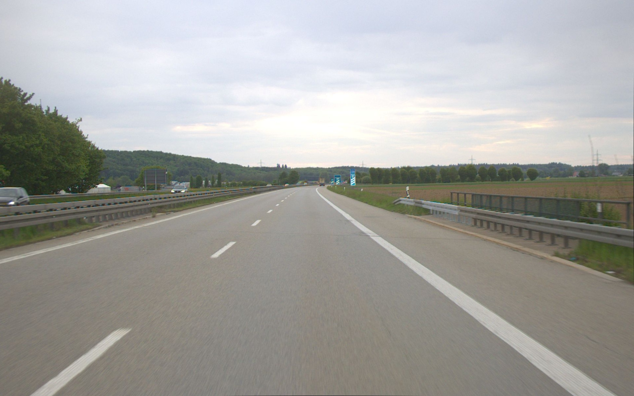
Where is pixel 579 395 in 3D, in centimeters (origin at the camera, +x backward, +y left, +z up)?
(-829, -194, -147)

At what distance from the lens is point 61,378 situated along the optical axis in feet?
29.1

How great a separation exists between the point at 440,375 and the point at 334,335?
8.26 ft

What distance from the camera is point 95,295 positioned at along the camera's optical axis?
15450 mm

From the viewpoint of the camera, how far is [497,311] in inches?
542

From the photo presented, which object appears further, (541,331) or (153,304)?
(153,304)

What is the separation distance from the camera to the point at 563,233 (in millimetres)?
24636

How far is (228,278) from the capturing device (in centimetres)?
1854

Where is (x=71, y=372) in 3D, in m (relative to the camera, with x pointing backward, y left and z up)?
(-9.14, 1.97, -1.43)

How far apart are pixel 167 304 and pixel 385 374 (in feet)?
19.1

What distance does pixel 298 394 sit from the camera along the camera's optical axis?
8265 mm

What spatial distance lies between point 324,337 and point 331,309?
8.14 ft

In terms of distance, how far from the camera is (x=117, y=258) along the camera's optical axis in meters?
23.1

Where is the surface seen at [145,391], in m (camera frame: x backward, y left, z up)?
(-8.33, 1.25, -1.45)

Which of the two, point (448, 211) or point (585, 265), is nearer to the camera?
point (585, 265)

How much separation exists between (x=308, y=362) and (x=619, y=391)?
8.67ft

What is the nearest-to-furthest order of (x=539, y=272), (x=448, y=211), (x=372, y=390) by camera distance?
(x=372, y=390) < (x=539, y=272) < (x=448, y=211)

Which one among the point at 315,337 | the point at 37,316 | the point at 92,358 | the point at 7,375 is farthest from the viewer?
the point at 37,316

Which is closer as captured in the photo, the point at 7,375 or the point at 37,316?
the point at 7,375

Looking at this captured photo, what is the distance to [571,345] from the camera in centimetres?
1087

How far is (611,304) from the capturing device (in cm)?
1479

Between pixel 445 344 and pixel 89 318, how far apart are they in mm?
4227

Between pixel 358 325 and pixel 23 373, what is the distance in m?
4.27
